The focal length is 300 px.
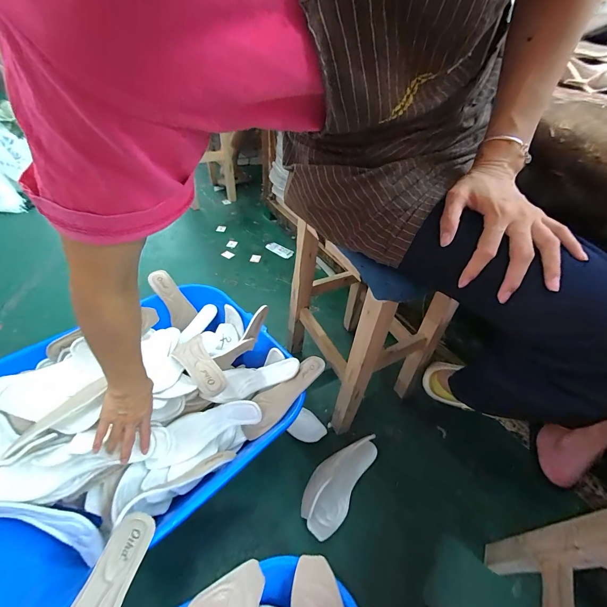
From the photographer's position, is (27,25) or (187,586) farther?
(187,586)

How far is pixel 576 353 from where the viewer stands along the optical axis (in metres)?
0.307

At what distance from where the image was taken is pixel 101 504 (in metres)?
0.545

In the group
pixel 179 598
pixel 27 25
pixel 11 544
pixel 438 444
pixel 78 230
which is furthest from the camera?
pixel 438 444

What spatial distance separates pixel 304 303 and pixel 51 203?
1.995 ft

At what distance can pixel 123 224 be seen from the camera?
0.748ft

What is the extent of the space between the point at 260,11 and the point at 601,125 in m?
0.531

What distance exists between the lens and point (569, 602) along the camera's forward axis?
407 mm

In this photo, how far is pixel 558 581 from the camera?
428mm

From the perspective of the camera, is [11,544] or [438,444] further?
[438,444]

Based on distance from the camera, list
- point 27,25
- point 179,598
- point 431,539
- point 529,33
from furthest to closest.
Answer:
point 431,539 → point 179,598 → point 529,33 → point 27,25

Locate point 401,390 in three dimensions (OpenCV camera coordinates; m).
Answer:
(0.272, 0.244, 0.827)

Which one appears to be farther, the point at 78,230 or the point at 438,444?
the point at 438,444

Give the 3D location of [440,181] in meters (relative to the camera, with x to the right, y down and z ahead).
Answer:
(0.165, -0.147, 0.357)

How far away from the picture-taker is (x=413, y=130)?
34.9 centimetres

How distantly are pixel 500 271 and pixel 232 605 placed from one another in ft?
1.751

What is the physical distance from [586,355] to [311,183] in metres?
0.359

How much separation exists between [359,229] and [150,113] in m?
0.267

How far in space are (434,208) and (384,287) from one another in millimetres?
119

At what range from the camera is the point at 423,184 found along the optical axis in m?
0.353

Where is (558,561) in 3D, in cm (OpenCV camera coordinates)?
(38.0, 38.4, 44.2)

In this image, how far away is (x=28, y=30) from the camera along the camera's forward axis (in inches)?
5.10

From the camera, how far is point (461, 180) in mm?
329
